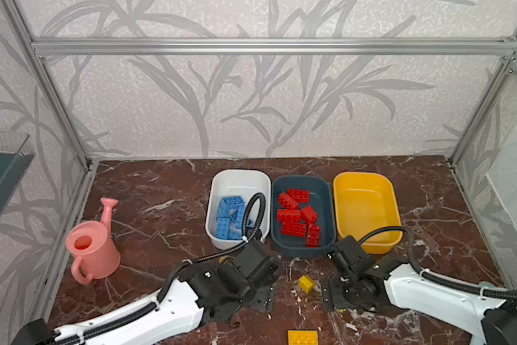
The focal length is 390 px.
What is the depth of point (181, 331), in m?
0.535
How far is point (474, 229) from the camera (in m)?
1.073
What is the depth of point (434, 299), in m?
0.557
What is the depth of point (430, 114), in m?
1.156
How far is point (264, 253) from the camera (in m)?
0.606
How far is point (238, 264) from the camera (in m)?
0.614
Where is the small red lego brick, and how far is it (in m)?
(309, 214), 1.061 m
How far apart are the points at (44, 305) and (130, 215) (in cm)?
30.4
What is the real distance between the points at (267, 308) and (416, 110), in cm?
77.3
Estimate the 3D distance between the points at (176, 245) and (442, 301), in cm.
68.0
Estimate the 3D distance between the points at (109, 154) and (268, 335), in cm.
76.7
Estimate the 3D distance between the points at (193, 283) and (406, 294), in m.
0.328
